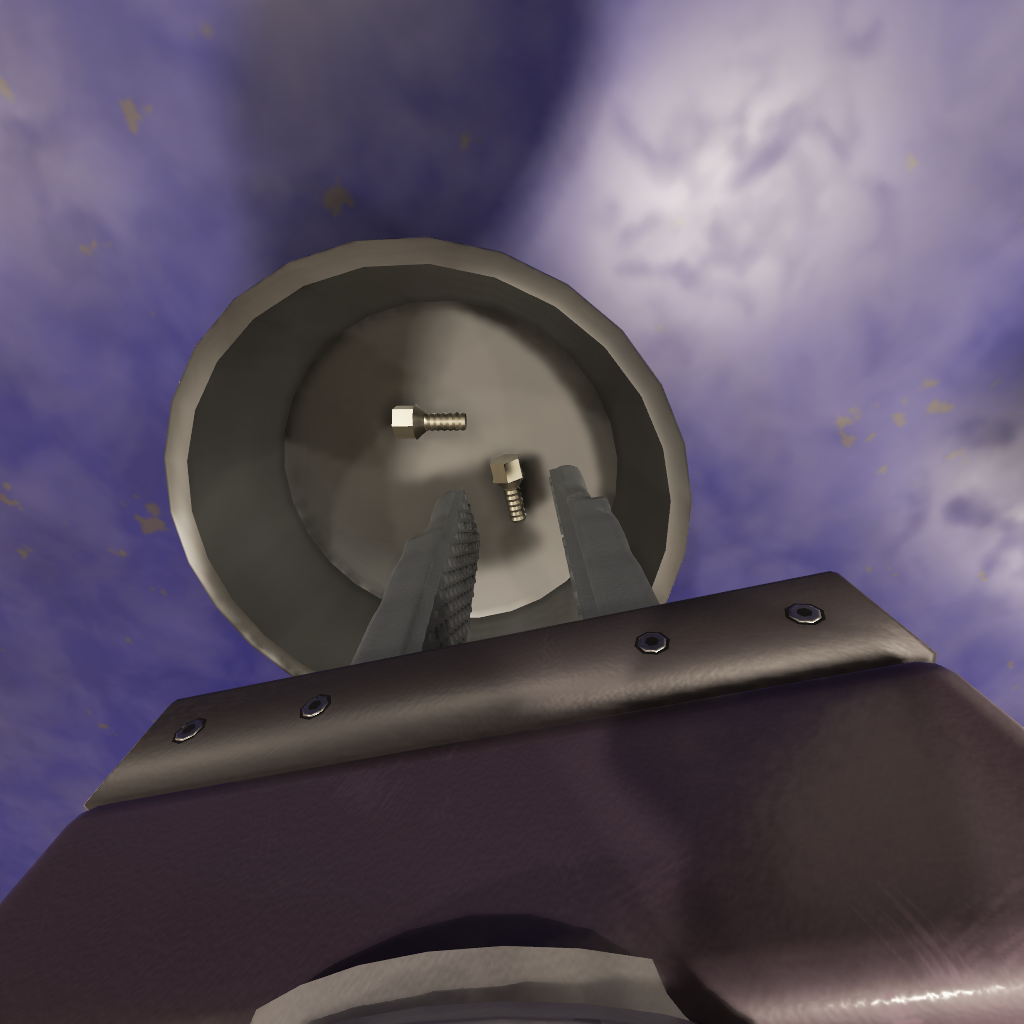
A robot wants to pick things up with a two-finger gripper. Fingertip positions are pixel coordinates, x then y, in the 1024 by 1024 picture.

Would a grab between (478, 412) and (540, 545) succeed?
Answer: No

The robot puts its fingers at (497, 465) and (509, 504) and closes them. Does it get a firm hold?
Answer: No

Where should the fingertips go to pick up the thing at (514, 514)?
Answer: [[479, 492], [550, 471]]

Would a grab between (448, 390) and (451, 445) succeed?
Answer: Yes

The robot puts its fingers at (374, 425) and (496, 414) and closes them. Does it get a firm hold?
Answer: Yes

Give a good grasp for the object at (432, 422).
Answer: [[431, 376], [438, 454]]

